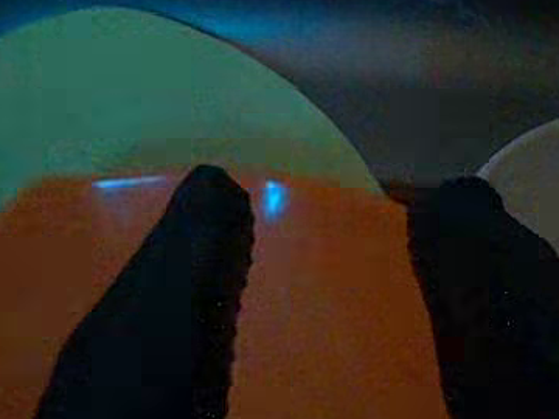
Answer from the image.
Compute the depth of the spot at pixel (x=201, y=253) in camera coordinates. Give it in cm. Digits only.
7.5
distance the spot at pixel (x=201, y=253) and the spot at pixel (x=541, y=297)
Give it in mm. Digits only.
39
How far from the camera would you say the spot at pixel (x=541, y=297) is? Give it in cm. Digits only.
6.8
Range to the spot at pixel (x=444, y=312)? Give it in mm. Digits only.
81
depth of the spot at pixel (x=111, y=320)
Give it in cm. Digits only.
6.7
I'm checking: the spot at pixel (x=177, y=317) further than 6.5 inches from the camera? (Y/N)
N
